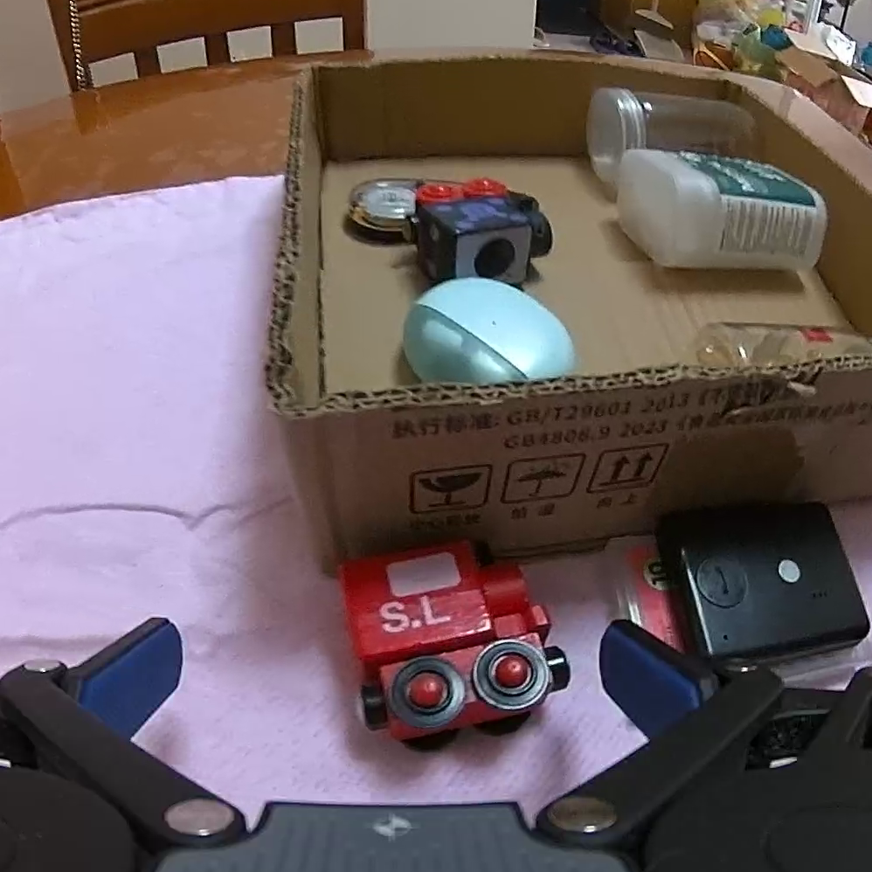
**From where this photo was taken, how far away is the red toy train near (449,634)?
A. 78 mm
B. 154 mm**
B

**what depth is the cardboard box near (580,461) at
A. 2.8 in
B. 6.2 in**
B

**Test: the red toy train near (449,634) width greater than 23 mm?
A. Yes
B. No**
A

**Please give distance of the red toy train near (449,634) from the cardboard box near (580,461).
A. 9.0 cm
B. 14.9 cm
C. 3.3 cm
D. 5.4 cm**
D

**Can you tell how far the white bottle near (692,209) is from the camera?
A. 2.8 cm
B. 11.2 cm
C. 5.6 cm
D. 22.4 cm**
D

